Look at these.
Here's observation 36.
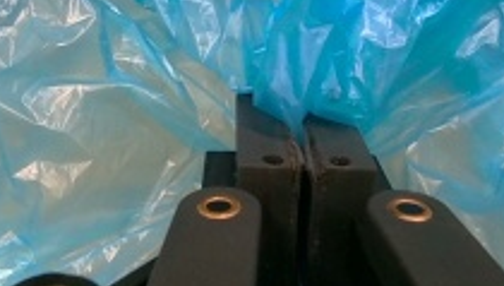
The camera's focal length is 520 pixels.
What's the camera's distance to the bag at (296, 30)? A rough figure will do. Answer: 99 mm
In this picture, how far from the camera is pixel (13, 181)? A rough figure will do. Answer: 135 mm
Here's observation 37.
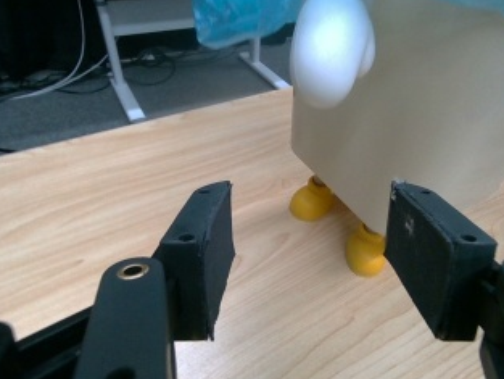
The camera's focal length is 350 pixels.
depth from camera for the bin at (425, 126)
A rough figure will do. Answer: 177 mm
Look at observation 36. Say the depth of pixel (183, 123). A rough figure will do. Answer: 137 mm
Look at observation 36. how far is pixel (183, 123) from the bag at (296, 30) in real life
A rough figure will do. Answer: 49 mm
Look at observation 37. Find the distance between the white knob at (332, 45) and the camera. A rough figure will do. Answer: 130 mm
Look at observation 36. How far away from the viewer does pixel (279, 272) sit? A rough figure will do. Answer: 84 mm
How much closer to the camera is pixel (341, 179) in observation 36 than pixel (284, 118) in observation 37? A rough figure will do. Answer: 385 mm
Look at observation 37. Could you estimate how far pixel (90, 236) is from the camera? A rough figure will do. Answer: 316 mm
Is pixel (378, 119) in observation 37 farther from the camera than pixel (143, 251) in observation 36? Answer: Yes
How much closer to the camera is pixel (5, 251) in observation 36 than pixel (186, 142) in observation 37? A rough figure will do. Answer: 287 mm
